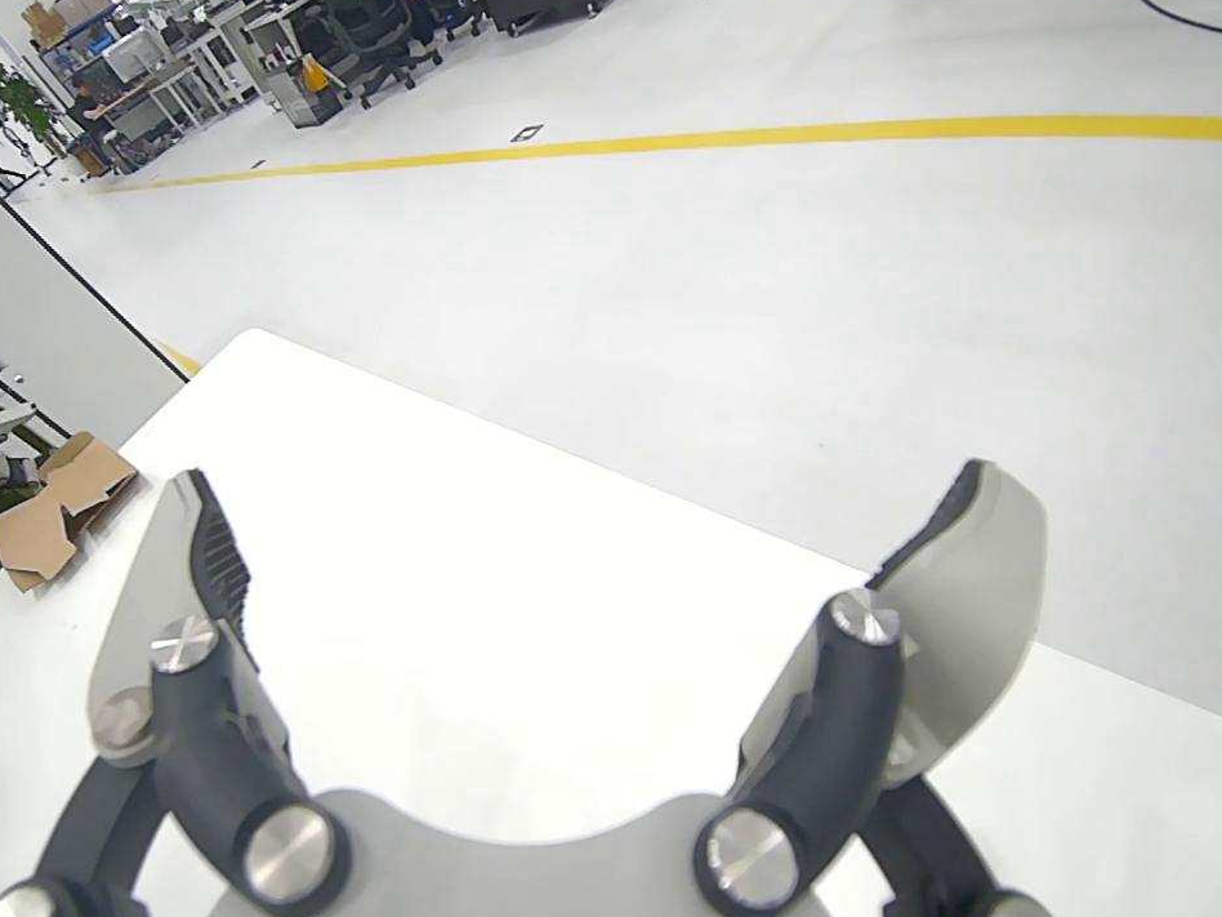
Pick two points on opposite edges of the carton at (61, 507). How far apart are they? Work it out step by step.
Physical span ≈ 14.8 cm
Edges: (6, 570), (113, 450)
Span in pixels = sqrt((113 - 6)^2 + (570 - 450)^2) = 161 px
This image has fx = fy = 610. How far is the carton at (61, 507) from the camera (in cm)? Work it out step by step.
Depth = focal length * physical span / span in pixels = 610 * 14.8 / 161 = 56.1 cm
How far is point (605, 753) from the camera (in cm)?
28.8
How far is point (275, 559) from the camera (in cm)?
47.9
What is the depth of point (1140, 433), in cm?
84.1
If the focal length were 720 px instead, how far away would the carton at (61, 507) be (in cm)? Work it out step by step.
Depth = focal length * physical span / span in pixels = 720 * 14.8 / 161 = 66.2 cm
